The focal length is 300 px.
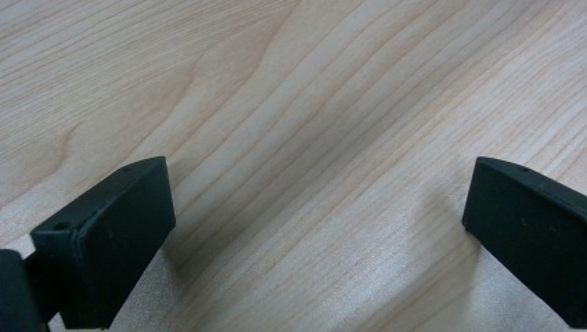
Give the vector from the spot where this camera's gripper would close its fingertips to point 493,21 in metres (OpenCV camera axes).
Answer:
(0.065, -0.057, 0.001)

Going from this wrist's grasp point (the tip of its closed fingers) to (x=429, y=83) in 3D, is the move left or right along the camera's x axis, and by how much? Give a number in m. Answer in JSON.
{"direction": "right", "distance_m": 0.036}

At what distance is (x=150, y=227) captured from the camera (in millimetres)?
68

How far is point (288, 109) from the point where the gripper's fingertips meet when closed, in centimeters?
2.8

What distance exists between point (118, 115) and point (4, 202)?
3.7 cm

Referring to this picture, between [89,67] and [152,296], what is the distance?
0.259ft

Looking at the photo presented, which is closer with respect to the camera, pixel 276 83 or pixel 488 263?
pixel 488 263

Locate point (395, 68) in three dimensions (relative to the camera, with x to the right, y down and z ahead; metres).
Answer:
(0.035, -0.033, 0.102)

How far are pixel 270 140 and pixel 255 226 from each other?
0.026 m

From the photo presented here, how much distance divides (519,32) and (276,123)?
0.321ft

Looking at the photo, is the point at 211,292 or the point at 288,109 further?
the point at 288,109

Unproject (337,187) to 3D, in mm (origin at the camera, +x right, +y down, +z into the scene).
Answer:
(12, 6, 85)

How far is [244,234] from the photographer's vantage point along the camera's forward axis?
79mm

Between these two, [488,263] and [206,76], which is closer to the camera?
[488,263]

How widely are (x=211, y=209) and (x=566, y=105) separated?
0.116m

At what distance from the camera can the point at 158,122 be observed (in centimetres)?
9.2

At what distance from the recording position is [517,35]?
0.360 feet

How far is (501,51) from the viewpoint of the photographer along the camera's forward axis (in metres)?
0.106

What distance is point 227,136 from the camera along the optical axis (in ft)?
0.298

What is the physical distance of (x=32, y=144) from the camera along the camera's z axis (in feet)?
0.291

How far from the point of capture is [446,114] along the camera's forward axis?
95 mm

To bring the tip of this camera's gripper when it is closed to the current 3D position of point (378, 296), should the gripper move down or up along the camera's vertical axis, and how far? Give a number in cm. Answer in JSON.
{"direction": "down", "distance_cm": 3.0}

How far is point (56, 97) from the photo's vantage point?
96mm

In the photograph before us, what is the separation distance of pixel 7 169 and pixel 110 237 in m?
0.057

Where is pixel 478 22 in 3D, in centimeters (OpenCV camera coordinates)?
(6.9, -5.4, 11.2)
